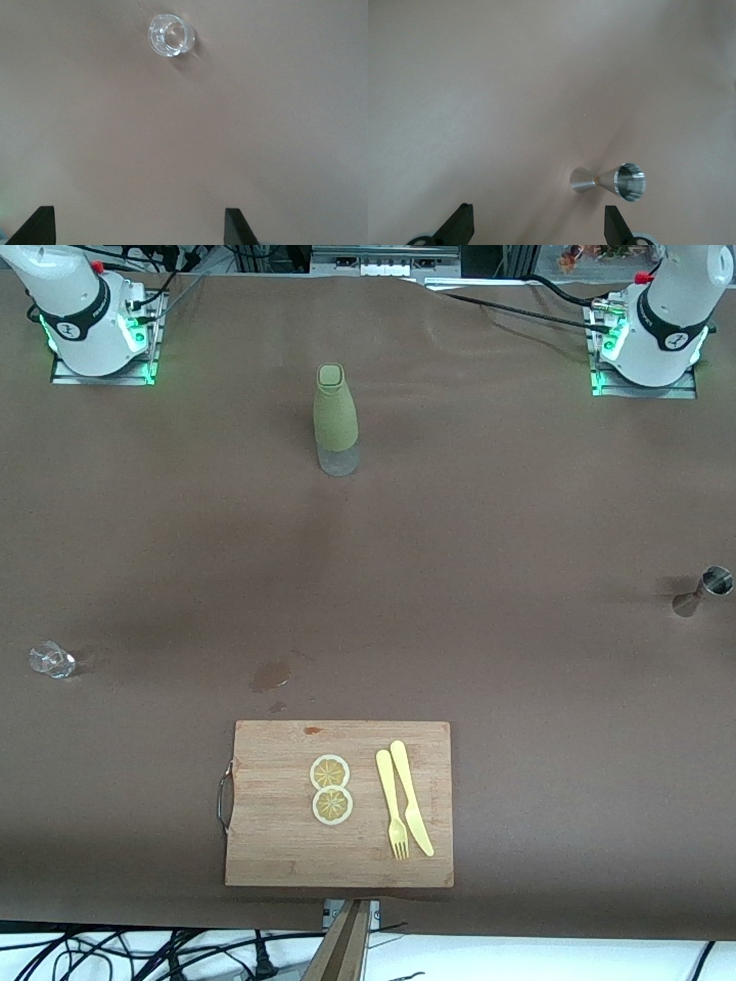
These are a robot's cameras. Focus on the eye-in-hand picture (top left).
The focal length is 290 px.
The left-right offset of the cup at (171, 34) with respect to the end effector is 28 mm right.
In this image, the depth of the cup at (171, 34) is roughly 401 mm.
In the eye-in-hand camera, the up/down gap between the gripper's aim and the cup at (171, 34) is 133 mm up.
